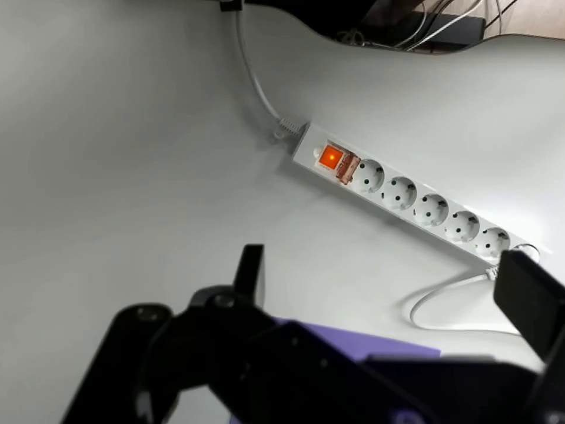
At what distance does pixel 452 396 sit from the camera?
3.29 inches

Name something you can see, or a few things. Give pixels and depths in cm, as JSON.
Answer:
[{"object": "white power strip", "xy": [418, 201], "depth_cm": 47.9}]

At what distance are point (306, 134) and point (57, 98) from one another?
0.287 metres

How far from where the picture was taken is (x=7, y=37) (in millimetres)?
488

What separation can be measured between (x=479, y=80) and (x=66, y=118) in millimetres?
473

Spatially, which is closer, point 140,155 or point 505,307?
point 505,307

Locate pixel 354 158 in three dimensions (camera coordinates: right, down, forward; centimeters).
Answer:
(8.0, -6.0, 48.0)

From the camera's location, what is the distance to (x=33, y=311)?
0.578 meters

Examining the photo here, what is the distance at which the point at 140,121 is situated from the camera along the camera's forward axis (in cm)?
50.6

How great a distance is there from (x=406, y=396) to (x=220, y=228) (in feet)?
1.558

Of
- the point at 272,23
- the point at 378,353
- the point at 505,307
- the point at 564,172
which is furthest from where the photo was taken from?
the point at 378,353

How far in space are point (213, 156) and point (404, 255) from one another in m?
0.264

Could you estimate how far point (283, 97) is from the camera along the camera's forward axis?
49.3cm

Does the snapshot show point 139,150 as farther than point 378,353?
No

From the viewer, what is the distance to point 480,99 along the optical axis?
0.485 m

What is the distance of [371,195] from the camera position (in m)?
0.485

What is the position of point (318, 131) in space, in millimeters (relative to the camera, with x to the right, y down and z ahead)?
(40, -89, 478)

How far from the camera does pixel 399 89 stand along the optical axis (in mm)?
486
